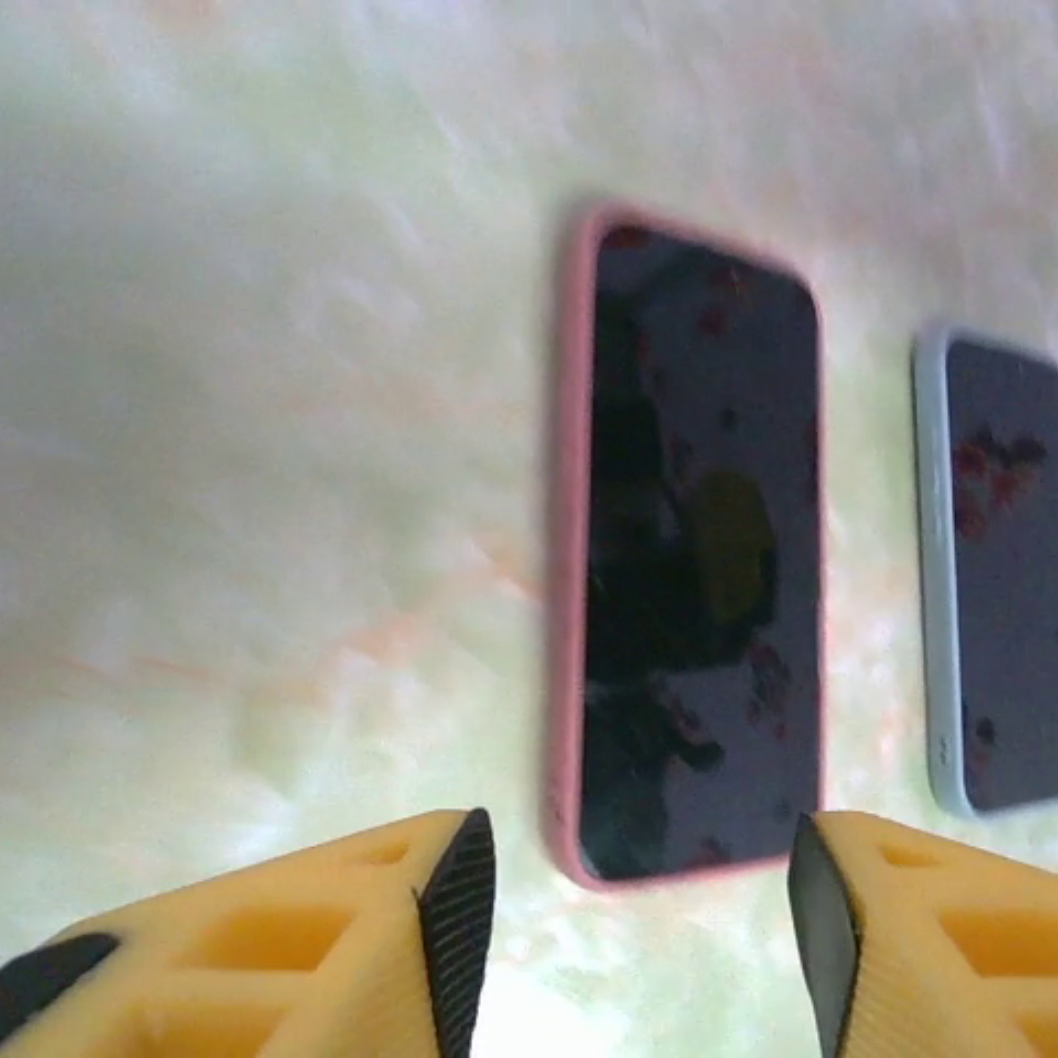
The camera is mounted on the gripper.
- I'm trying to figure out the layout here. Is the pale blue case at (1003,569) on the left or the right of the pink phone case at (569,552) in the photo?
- Right.
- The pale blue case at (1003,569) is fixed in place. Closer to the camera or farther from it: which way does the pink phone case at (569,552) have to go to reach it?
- Farther.
